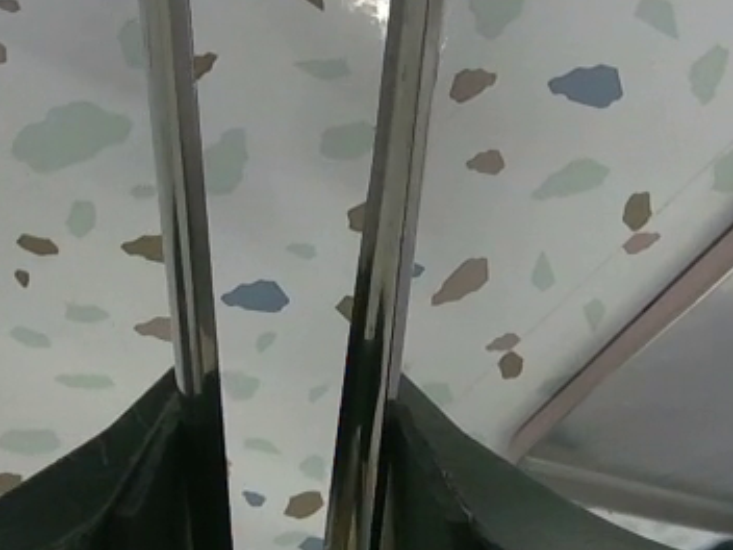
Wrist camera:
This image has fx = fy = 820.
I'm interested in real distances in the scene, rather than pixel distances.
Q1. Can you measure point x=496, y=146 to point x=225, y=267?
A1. 78 millimetres

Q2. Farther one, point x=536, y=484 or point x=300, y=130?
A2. Point x=300, y=130

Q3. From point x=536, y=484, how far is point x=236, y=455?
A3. 201 millimetres

